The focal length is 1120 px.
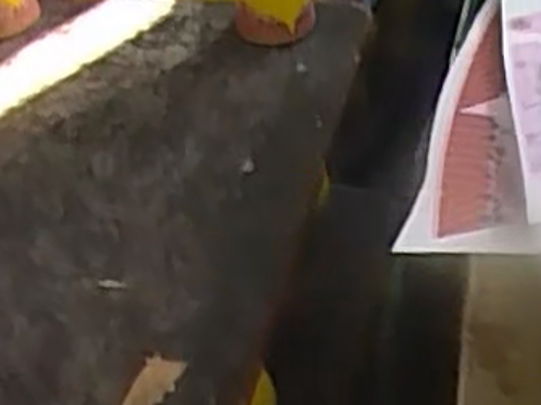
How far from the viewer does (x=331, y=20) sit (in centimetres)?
93.1

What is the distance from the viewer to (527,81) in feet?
1.279

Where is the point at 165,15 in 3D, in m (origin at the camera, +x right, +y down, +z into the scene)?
(-0.092, -0.164, 0.973)

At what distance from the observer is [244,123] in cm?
86.2

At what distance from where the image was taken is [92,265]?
2.410 feet

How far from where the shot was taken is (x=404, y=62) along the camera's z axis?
1417mm

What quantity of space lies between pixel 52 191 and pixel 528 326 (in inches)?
15.01

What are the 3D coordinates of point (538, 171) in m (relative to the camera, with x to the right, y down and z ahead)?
(0.083, -0.010, 0.353)

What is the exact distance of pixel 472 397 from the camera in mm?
534

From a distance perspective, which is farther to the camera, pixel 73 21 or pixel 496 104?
pixel 73 21

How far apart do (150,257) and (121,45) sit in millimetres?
255

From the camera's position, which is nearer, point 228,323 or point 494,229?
point 494,229

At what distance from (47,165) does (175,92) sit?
0.120 m

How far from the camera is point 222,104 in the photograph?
87.2 centimetres

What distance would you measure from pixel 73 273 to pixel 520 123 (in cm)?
42.7

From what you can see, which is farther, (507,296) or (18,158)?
(18,158)

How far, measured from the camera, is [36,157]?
2.780 feet

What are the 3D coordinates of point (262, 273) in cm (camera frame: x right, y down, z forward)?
(-0.5, 4.5, 71.8)

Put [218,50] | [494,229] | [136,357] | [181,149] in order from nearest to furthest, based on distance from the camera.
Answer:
[494,229], [136,357], [181,149], [218,50]

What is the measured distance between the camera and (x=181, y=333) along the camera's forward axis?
0.690 meters

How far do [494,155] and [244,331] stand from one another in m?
0.326

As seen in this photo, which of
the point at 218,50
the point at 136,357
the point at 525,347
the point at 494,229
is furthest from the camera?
the point at 218,50

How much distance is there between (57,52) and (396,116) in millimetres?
557
